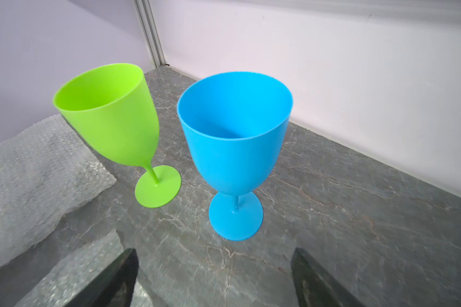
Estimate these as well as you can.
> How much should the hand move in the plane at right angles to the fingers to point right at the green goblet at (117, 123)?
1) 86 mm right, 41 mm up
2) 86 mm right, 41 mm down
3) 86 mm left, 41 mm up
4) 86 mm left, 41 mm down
3
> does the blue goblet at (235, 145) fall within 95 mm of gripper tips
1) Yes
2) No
1
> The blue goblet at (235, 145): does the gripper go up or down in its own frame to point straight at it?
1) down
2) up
2
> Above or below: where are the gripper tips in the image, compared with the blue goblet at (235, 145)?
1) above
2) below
2
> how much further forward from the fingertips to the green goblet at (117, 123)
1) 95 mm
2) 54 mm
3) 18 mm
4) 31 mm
1
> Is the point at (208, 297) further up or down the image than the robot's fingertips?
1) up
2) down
2
